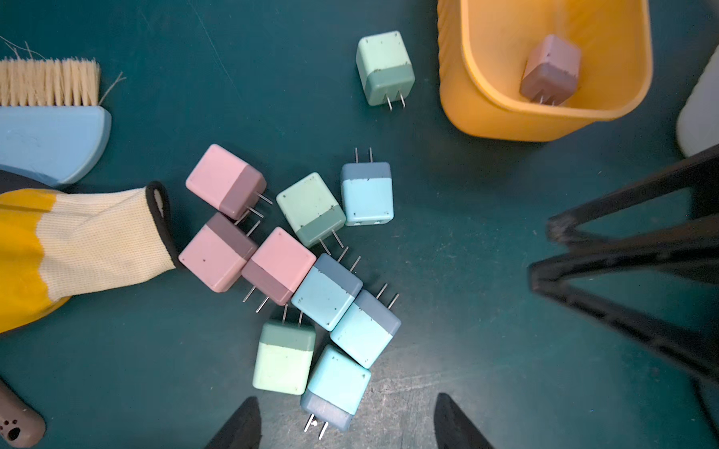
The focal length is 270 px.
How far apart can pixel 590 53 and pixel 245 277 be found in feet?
1.177

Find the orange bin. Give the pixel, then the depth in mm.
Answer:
(467, 111), 235 mm

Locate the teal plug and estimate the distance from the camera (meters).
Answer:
(336, 385), 0.198 meters

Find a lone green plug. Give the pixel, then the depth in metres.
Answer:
(383,67), 0.237 metres

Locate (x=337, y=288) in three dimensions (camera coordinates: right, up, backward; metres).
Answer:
(-0.018, -0.048, -0.207)

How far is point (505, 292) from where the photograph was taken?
255mm

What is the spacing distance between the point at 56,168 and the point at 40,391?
16.2cm

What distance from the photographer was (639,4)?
236 mm

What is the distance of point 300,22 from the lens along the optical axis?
0.849 ft

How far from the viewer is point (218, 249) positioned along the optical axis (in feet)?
0.642

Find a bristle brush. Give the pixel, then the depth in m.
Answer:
[30, 111], 0.205 m

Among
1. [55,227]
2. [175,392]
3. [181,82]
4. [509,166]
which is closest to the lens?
[55,227]

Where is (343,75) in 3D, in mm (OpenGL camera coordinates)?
(-16, 129, -258)

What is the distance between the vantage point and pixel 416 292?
24.2cm

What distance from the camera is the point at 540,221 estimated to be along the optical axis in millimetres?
270

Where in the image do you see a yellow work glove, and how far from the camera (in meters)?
[30, 252], 0.167 meters

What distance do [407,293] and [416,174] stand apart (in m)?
0.103

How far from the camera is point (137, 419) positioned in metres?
0.194

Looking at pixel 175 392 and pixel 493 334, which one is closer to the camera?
pixel 175 392

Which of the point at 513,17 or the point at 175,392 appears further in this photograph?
the point at 513,17

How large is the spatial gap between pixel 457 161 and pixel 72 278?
1.035 ft

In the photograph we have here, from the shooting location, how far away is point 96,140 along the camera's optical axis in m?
0.210
